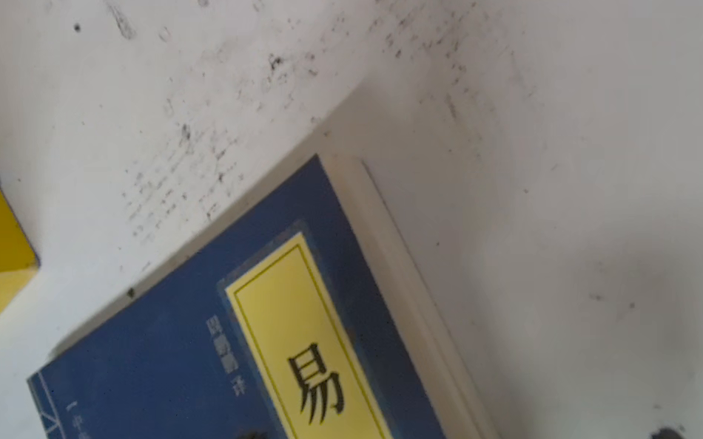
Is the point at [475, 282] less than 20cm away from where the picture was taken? yes
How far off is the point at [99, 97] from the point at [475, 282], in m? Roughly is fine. 0.13m
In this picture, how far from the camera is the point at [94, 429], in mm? 173mm
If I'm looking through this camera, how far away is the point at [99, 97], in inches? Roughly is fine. 7in
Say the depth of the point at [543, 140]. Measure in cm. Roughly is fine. 12cm
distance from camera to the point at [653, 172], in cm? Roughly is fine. 10cm
